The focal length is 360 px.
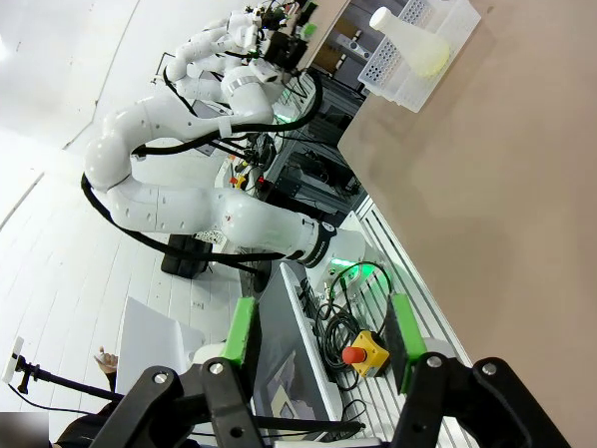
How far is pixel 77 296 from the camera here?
2.001 metres

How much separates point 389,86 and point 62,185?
309.0 cm

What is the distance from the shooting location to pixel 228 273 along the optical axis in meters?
3.175

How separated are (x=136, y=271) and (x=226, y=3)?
2984mm

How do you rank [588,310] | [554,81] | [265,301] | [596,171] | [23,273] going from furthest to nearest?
[23,273] > [265,301] > [554,81] > [596,171] > [588,310]

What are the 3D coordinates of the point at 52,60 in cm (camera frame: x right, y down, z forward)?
(-287.7, -189.9, 320.5)

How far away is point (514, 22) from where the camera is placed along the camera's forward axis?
0.511 m

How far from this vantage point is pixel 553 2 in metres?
0.430

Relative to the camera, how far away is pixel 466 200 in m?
0.525

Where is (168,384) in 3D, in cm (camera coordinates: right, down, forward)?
(-3.9, 4.8, 9.6)

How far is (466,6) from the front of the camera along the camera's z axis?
57.2cm

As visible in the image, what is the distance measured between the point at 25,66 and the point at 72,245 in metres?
2.691

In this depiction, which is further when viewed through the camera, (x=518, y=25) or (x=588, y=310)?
(x=518, y=25)

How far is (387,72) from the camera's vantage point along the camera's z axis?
0.851 m

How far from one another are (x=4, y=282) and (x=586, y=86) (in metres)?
2.637

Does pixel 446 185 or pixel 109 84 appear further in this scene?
pixel 109 84

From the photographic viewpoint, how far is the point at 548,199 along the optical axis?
394 mm

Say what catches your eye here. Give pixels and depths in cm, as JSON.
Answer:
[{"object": "flask", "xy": [413, 44], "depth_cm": 62.1}]
